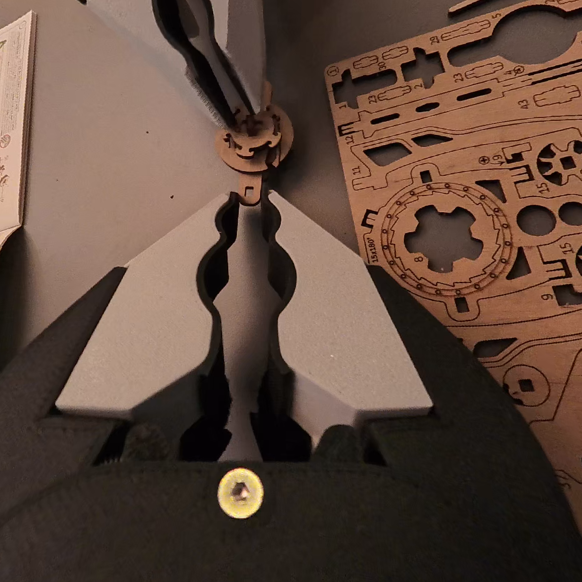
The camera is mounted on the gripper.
Input: I'm trying to figure out if the surface at x=480, y=290 or the surface at x=386, y=403 is closer to the camera. Which?
Output: surface at x=386, y=403
Input: How much farther from the viewer is the surface at x=387, y=236 than the surface at x=99, y=357? Report lengths in mm.
Output: 65
Input: Depth reading at the surface at x=420, y=191? Report lengths in mm.
Output: 136
